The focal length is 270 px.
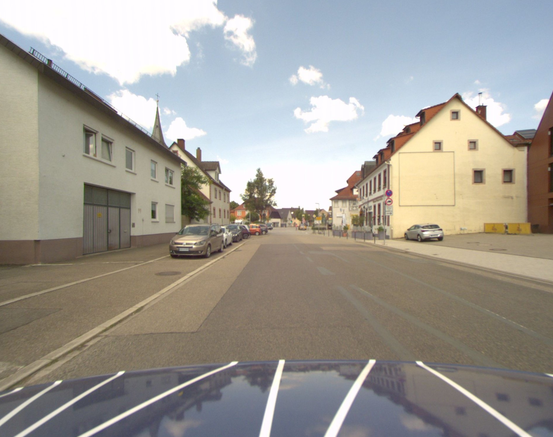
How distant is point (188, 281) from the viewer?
8.09 metres

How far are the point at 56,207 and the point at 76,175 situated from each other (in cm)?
177

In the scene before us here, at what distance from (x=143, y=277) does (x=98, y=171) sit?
7.73 meters

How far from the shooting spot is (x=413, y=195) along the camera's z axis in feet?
84.2

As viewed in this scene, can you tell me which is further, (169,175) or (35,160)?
(169,175)

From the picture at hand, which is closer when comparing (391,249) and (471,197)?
(391,249)

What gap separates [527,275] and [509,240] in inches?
534

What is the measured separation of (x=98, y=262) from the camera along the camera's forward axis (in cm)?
1169

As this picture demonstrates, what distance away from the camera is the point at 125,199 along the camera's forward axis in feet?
53.0

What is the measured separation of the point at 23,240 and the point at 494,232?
1246 inches

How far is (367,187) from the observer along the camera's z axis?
121 feet

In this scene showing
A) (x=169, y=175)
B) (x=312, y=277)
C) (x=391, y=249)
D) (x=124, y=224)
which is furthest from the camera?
(x=169, y=175)

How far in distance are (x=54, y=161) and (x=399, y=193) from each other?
83.7ft

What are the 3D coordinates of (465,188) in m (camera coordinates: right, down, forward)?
(18.11, -2.82, 25.13)

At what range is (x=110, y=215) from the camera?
14671mm

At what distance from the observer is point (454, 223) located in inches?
990

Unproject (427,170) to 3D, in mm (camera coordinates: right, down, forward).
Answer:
(14645, -4576, 25601)

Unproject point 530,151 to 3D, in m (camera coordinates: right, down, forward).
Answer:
(23.58, -6.21, 24.41)

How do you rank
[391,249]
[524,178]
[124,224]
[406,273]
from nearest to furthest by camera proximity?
[406,273] < [124,224] < [391,249] < [524,178]

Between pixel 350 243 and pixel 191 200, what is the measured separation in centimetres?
1607

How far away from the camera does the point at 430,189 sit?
2550 centimetres

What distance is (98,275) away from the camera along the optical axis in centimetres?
865

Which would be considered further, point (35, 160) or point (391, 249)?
point (391, 249)
